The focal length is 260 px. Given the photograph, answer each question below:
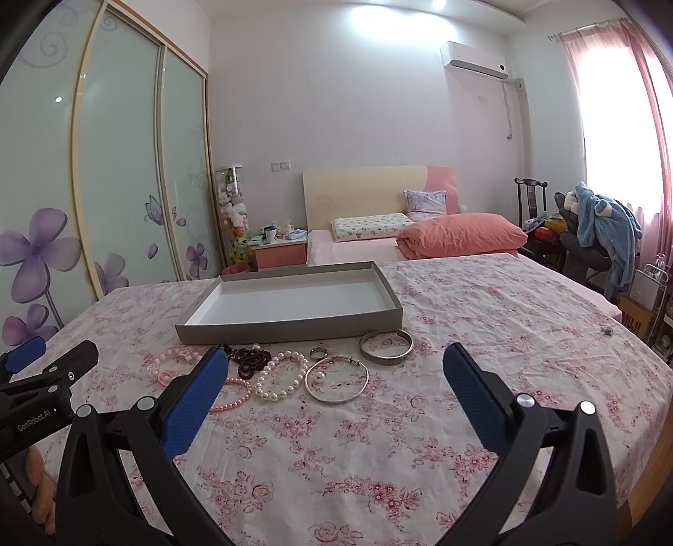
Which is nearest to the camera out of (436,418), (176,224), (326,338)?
(436,418)

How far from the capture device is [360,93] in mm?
2053

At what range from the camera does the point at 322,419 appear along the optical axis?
21.3 cm

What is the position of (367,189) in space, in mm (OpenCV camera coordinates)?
(288, -769, 2298)

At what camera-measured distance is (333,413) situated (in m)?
0.221

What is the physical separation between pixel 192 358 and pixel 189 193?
1905mm

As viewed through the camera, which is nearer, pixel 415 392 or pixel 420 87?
pixel 415 392

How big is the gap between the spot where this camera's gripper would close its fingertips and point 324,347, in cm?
20.1

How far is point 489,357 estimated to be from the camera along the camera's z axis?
25.7cm

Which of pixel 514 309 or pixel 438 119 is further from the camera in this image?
pixel 438 119

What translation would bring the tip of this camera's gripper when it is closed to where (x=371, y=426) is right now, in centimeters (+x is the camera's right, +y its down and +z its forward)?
(3.0, 10.1, 7.1)

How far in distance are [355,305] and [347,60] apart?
2608mm

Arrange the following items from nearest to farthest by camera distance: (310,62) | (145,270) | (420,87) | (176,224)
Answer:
(145,270) < (176,224) < (310,62) < (420,87)

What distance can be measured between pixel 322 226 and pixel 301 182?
1.510ft

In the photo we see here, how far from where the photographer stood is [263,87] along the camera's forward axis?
1956 mm

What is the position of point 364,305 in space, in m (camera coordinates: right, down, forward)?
(0.046, 0.054, 0.415)

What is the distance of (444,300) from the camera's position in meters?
0.408

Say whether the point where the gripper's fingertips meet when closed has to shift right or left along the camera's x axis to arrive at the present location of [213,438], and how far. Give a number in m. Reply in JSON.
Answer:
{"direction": "left", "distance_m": 0.116}

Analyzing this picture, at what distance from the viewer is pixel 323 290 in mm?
486

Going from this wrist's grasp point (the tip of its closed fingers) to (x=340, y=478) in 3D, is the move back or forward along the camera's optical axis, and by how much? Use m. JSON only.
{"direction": "forward", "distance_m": 0.023}

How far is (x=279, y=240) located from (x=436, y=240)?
1381mm

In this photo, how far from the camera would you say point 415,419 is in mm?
201

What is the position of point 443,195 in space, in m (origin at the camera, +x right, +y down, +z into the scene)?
(1.033, -0.743, 2.272)

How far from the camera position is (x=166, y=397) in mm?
65

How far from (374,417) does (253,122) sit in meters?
2.558

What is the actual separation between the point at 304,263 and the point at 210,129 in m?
1.633

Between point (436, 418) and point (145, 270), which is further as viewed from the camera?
point (145, 270)
